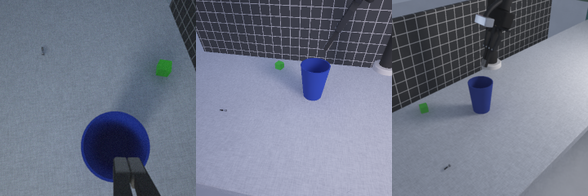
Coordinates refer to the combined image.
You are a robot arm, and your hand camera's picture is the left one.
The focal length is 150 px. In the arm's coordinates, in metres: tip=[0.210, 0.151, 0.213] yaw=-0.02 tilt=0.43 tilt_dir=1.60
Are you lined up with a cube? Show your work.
Cube: pixel (164, 68)
Going straight down, the gripper lands at: (117, 159)
Gap right in the image: about 0.097 m
Gap up in the image: about 0.176 m
Image right, in the arm's axes = (cos(yaw), sin(yaw)) = (cos(-0.02), sin(-0.02)) = (1.000, -0.020)
Image up, in the arm's axes = (-sin(yaw), cos(yaw)) = (0.020, 1.000)
Move = gap right * image right + gap up * image up = 0.097 * (1.000, -0.020) + 0.176 * (0.020, 1.000) = (0.101, 0.174) m
Target = tip + move = (0.210, 0.151) + (0.101, 0.174) = (0.311, 0.325) m
Length of the move = sqrt(0.101^2 + 0.174^2) = 0.201 m
Lined up (within 0.02 m)? 0.201 >= 0.02, so no
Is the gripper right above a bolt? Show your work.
Bolt: pixel (42, 51)
Going straight down, the gripper lands at: (117, 159)
Gap right in the image: about -0.168 m
Gap up in the image: about 0.233 m
Image right, in the arm's axes = (cos(yaw), sin(yaw)) = (cos(-0.02), sin(-0.02)) = (1.000, -0.020)
Image up, in the arm's axes = (-sin(yaw), cos(yaw)) = (0.020, 1.000)
Move = gap right * image right + gap up * image up = -0.168 * (1.000, -0.020) + 0.233 * (0.020, 1.000) = (-0.163, 0.236) m
Target = tip + move = (0.210, 0.151) + (-0.163, 0.236) = (0.047, 0.387) m
Length of the move = sqrt((-0.163)^2 + 0.236^2) = 0.287 m
Lined up (within 0.02 m)? 0.287 >= 0.02, so no
